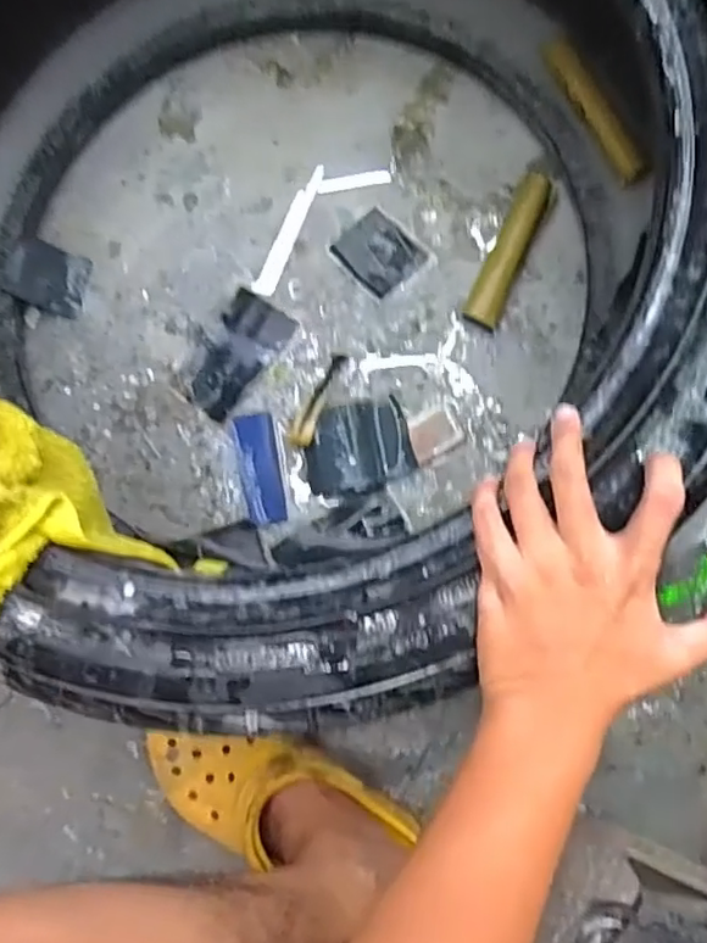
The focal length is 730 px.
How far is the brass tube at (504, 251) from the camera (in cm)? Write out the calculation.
Edges: (542, 172), (476, 325)
Physical span ≈ 14.7 cm
Span in pixels = √((542 - 476)² + (325 - 172)²) = 167 px
Depth = focal length × physical span / span in pixels = 730 × 14.7 / 167 = 64.3 cm
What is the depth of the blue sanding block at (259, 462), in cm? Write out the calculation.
Edges: (252, 413), (269, 524)
Physical span ≈ 9.9 cm
Span in pixels = √((269 - 252)² + (524 - 413)²) = 112 px
Depth = focal length × physical span / span in pixels = 730 × 9.9 / 112 = 64.5 cm
